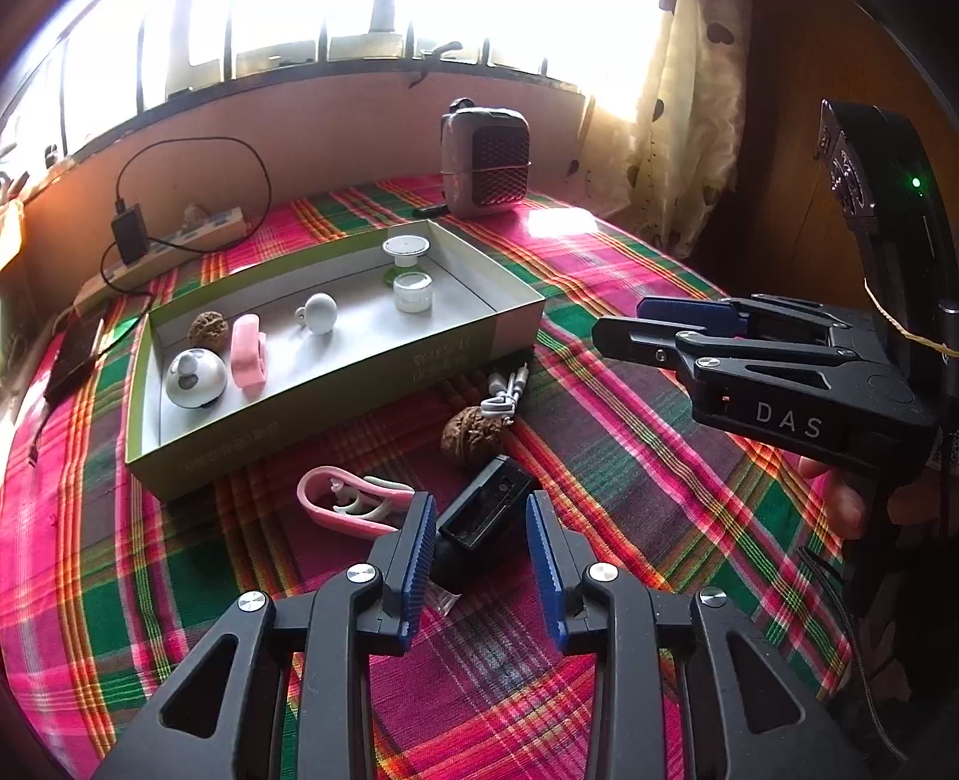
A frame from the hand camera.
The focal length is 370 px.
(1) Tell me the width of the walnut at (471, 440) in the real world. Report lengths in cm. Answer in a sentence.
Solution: The real-world width of the walnut at (471, 440) is close to 2.6 cm.
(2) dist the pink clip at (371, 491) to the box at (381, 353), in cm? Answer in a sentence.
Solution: The estimated distance from the box at (381, 353) to the pink clip at (371, 491) is 6.3 cm.
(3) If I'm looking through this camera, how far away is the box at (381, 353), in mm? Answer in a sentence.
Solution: The box at (381, 353) has a depth from the camera of 163 mm.
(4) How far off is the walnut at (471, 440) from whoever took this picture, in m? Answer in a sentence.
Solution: Relative to the camera, the walnut at (471, 440) sits at a depth of 0.155 m.
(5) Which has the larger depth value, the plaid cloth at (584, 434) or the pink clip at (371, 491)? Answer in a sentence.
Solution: Measured from the camera, the farther of the plaid cloth at (584, 434) and the pink clip at (371, 491) is the plaid cloth.
